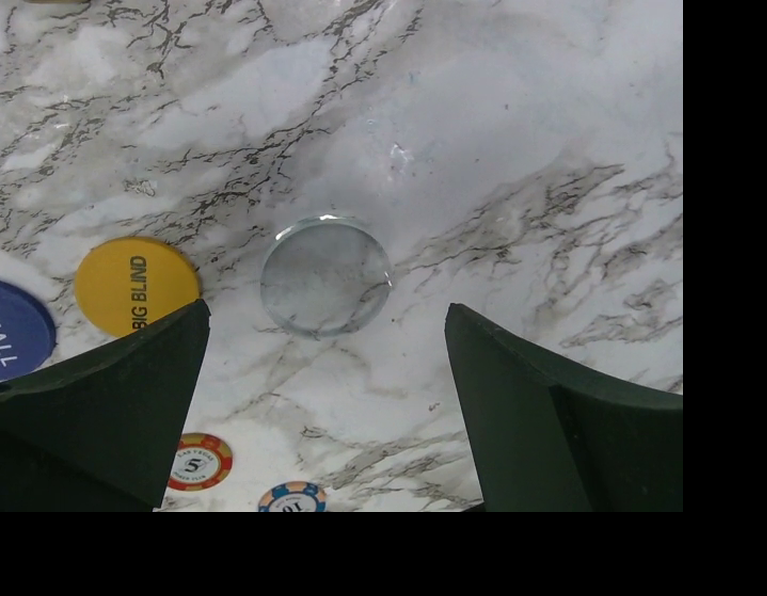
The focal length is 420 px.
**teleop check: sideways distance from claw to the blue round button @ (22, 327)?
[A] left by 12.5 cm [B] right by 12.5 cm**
[A] left by 12.5 cm

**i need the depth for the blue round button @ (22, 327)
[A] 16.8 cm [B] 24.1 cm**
[A] 16.8 cm

